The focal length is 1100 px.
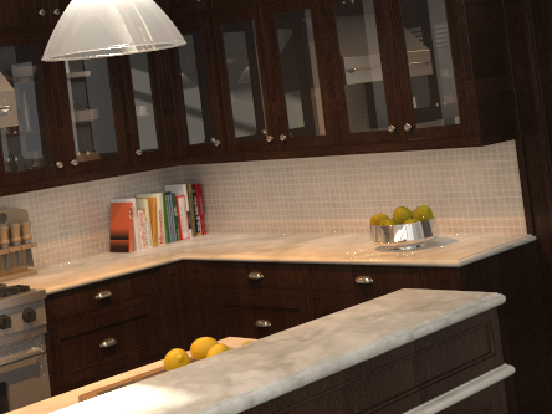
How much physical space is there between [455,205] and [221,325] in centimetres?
132

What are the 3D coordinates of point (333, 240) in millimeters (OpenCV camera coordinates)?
(287, 162, 5564)

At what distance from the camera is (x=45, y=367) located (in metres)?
5.11

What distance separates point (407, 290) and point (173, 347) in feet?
9.14

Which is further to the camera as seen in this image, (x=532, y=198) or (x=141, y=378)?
(x=532, y=198)

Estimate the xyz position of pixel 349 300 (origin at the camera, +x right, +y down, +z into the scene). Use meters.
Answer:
(0.33, 0.41, 5.03)

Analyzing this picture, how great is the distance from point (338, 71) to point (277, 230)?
119cm

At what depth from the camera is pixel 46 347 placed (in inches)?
202

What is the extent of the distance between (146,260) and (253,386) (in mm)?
3421

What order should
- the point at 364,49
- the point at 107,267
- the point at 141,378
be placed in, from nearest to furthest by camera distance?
the point at 141,378, the point at 364,49, the point at 107,267

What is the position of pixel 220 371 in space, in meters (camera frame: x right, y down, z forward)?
(-0.12, 0.35, 2.44)

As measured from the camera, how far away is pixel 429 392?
2.70 metres

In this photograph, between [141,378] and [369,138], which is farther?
[369,138]

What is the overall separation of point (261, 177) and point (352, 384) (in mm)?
3663

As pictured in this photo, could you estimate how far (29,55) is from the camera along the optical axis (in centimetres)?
543

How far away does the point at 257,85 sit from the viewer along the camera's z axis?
5625 millimetres

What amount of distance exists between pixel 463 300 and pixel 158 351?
9.81ft

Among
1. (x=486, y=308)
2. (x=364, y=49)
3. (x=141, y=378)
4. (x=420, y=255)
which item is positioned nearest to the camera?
(x=486, y=308)

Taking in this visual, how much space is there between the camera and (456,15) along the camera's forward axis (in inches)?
187

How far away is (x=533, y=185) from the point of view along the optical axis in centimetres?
498

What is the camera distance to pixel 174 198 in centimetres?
628

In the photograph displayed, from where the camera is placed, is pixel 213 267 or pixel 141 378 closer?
pixel 141 378

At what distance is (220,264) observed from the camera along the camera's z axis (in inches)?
219
